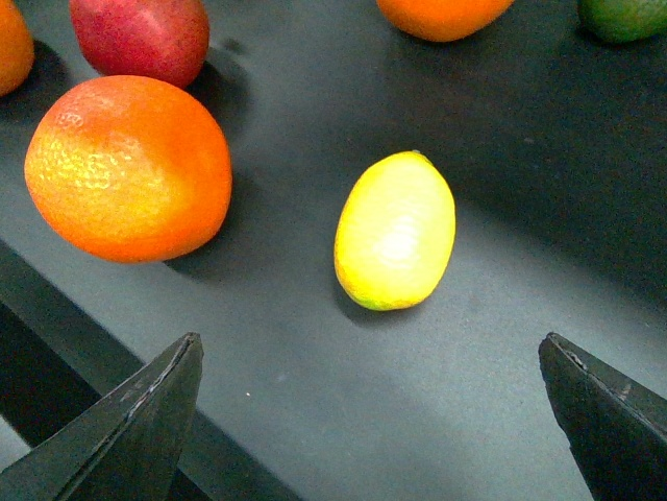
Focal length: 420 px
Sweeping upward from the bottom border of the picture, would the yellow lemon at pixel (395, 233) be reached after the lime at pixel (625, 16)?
No.

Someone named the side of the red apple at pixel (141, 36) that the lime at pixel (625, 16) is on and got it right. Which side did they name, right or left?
Right.

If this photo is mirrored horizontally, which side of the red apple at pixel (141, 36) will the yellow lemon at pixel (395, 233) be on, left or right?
Left.

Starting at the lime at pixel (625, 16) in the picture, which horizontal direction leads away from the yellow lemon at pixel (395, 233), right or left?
Right.

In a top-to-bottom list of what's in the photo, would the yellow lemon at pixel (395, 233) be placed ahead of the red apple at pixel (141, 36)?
No.

